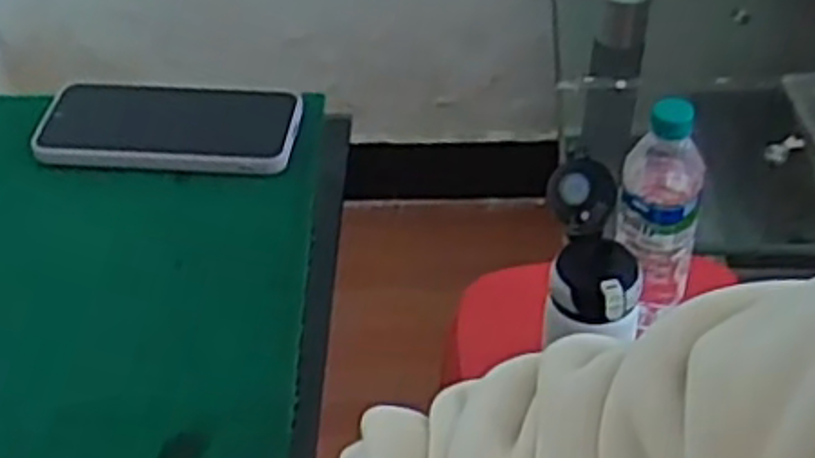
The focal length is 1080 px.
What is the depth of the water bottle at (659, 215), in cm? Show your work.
Edges: (674, 97), (640, 334)
True size ≈ 20.1 cm
Apparent size = √((674 - 640)² + (334 - 97)²) = 239 px
Distance from the camera = focal length × true size / apparent size = 1080 × 20.1 / 239 = 90.8 cm
